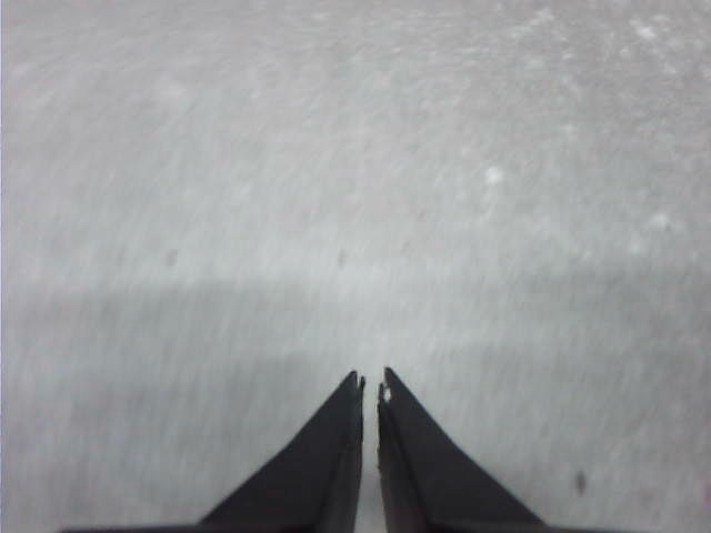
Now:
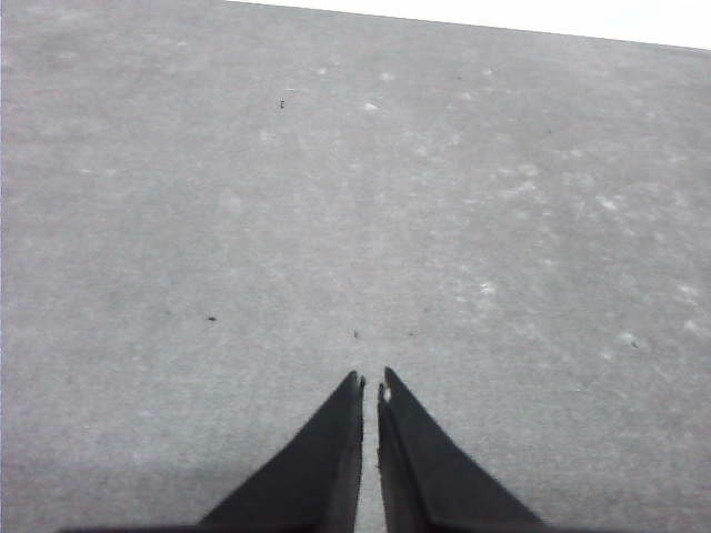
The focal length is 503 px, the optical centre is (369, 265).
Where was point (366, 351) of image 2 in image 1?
[353, 279]
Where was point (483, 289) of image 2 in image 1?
[489, 177]
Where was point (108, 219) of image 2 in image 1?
[29, 138]
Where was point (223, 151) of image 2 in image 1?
[153, 17]
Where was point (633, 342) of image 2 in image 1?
[668, 226]
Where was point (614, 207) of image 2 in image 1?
[653, 34]
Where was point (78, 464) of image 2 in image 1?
[52, 453]
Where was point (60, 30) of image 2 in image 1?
out of view
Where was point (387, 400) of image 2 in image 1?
on the gripper
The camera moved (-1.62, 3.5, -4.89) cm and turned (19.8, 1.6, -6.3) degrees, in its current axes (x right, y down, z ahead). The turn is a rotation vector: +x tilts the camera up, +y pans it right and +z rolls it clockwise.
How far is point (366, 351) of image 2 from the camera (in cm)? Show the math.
Match in image 1: (353, 279)
Lens distortion: small
With the camera's turn undone = (353, 279) rotated by (-19.8, -1.6, 6.3) degrees = (325, 459)
Shift in y = 459 - 351 = 108 px
Pixels from centre = 459 - 265 = 194 px
Depth = (focal length · move down - pixels from centre · move ahead) / shift = (503 · 3.5 - 194 · (-4.89)) / 108 = (1760.5 - (-948.66)) / 108 = 2709.16 / 108 = 25.1 cm
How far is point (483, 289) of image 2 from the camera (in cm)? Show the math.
Match in image 1: (489, 177)
Lens distortion: small
With the camera's turn undone = (489, 177) rotated by (-19.8, -1.6, 6.3) degrees = (474, 365)
Shift in y = 365 - 289 = 76 px
Pixels from centre = 365 - 265 = 100 px
Depth = (focal length · move down - pixels from centre · move ahead) / shift = (503 · 3.5 - 100 · (-4.89)) / 76 = (1760.5 - (-489)) / 76 = 2249.5 / 76 = 29.6 cm
